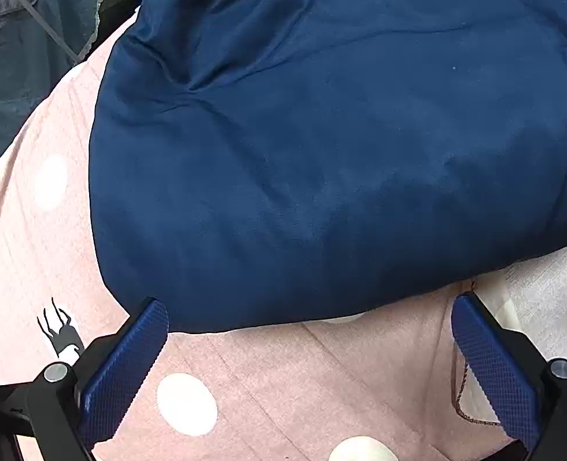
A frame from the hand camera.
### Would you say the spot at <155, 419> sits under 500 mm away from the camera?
yes

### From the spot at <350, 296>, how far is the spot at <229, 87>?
Somewhere around 139 mm.

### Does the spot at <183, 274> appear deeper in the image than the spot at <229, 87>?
no

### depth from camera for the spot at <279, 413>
That's 308 mm.

